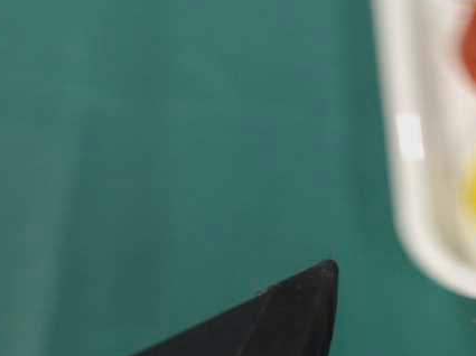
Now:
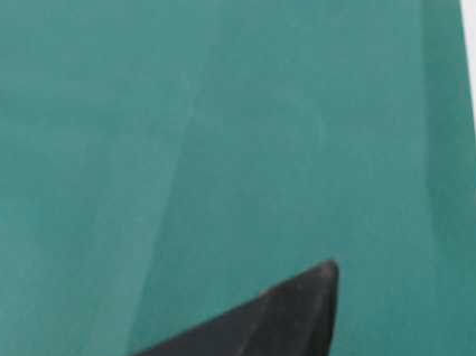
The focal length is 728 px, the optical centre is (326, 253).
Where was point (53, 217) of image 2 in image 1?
out of view
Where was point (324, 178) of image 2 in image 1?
[234, 175]
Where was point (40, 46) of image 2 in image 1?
out of view
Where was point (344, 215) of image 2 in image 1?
[257, 219]
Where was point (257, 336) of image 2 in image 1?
on the gripper
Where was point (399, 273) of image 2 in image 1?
hidden
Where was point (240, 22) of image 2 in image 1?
out of view
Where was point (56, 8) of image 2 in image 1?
out of view
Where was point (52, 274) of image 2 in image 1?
out of view
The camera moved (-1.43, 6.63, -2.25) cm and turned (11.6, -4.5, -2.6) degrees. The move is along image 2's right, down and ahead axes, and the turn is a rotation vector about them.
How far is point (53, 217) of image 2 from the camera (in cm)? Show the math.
Same point in image 1: out of view, so can't triangulate
Depth: about 31.2 cm
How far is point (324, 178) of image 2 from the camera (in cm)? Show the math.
Same point in image 1: (234, 175)
Lens distortion: small
Without the rotation = (234, 175) rotated by (-11.6, 4.5, 2.6) degrees = (292, 320)
Shift in y = 320 - 178 = 142 px
Pixels from centre = 320 - 253 = 67 px
Depth = (focal length * move down - pixels from centre * move ahead) / shift = (728 * 6.63 - 67 * (-2.25)) / 142 = (4826.64 - (-150.75)) / 142 = 4977.39 / 142 = 35.1 cm
